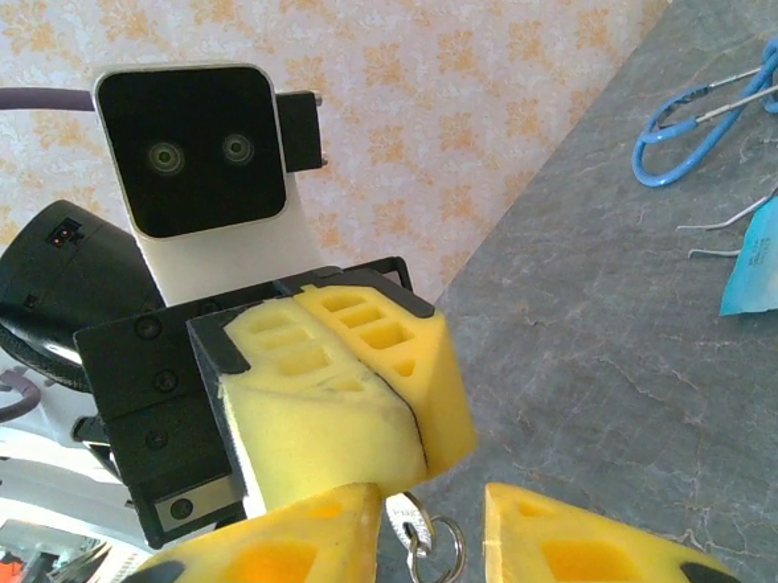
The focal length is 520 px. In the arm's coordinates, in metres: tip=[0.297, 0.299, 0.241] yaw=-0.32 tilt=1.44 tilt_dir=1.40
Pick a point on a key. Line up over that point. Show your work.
Key: at (412, 508)
Going straight down, the gripper lands at: (430, 507)
Error right in the image ≈ -0.009 m
Error up in the image ≈ 0.006 m
Image right, in the arm's axes = (cos(yaw), sin(yaw)) = (cos(-0.32), sin(-0.32)) = (0.949, -0.315)
Image up, in the arm's axes = (-sin(yaw), cos(yaw)) = (0.315, 0.949)
Move = error right * image right + error up * image up = -0.009 * (0.949, -0.315) + 0.006 * (0.315, 0.949) = (-0.007, 0.009) m
New position = tip + move = (0.297, 0.299) + (-0.007, 0.009) = (0.290, 0.308) m
Distance to move = sqrt((-0.007)^2 + 0.009^2) = 0.011 m
Lined up to begin with (within 0.02 m)? 0.011 < 0.02, so yes
